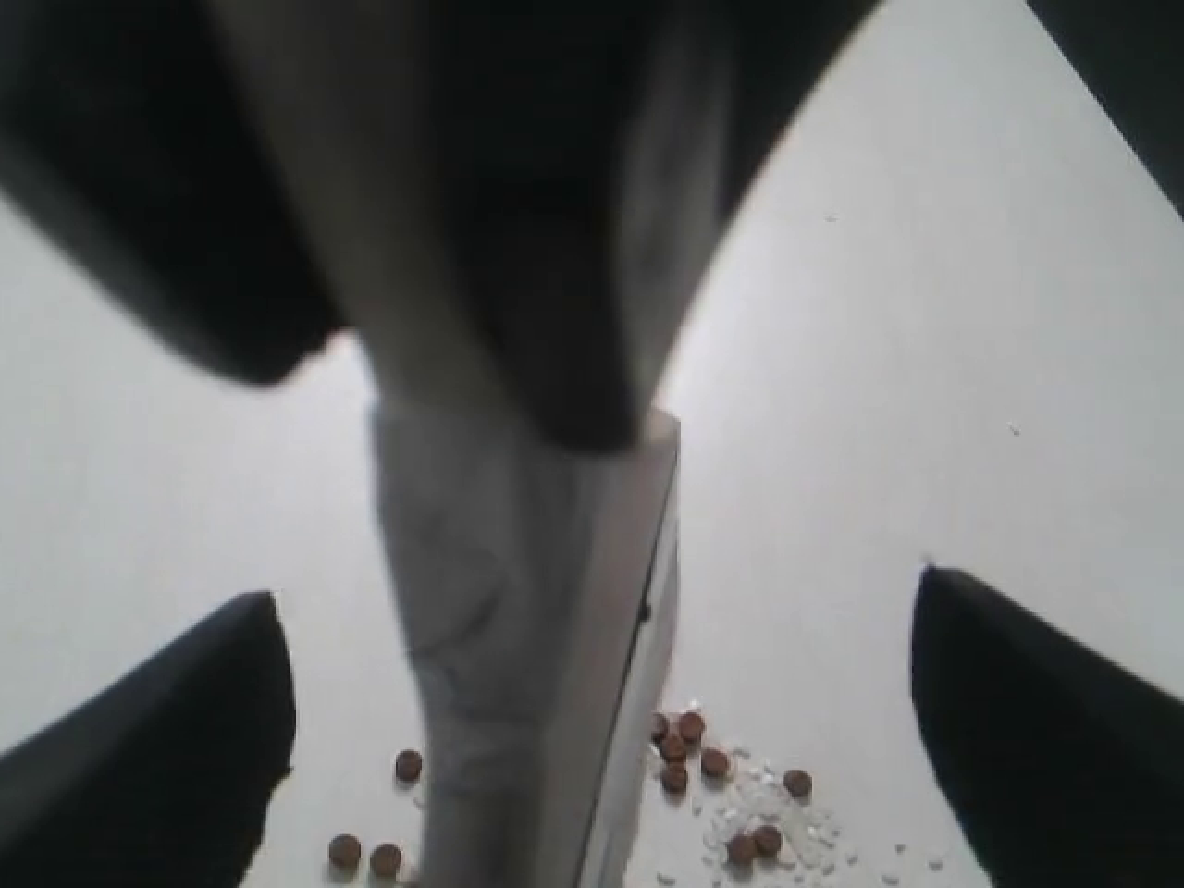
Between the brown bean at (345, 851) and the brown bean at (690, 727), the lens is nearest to the brown bean at (345, 851).
